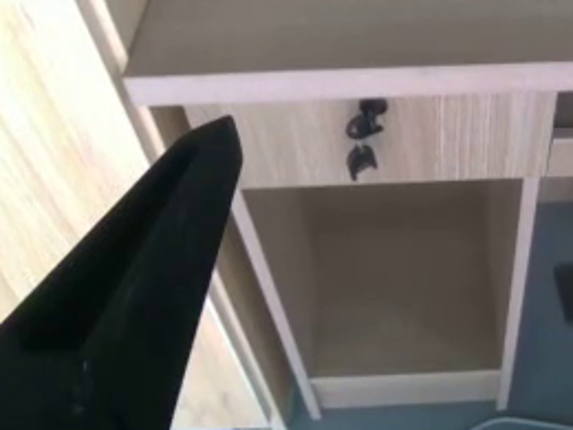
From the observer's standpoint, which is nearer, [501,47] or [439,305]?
[501,47]

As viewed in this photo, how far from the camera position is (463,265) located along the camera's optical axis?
3.429 feet

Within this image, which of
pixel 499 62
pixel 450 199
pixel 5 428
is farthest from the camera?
pixel 450 199

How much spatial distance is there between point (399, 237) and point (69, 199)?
557 millimetres

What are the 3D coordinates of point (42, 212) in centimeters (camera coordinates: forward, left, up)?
(67.4, 20.0, 0.3)

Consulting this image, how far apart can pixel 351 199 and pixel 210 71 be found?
2.067 ft

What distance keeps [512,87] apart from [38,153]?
37.0cm

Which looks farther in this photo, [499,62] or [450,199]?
[450,199]

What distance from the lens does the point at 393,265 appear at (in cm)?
106.5

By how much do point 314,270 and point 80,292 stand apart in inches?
37.03

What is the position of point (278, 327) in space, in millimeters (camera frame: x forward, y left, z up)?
(864, 5, -129)

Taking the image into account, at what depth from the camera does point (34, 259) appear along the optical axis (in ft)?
2.390

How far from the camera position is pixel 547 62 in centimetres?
49.9

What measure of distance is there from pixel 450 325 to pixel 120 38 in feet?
2.080

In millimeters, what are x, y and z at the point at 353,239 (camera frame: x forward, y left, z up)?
(1102, -102, -38)

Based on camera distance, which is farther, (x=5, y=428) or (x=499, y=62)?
(x=499, y=62)

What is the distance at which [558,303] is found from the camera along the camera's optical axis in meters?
1.105

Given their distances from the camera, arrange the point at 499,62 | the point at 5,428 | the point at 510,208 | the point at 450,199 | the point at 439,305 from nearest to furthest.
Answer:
the point at 5,428 → the point at 499,62 → the point at 510,208 → the point at 439,305 → the point at 450,199

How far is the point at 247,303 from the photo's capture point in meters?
0.847

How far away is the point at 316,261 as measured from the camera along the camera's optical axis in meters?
1.058

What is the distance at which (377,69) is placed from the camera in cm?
51.9

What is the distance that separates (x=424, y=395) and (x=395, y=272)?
0.178 metres

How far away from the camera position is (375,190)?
114.3 cm
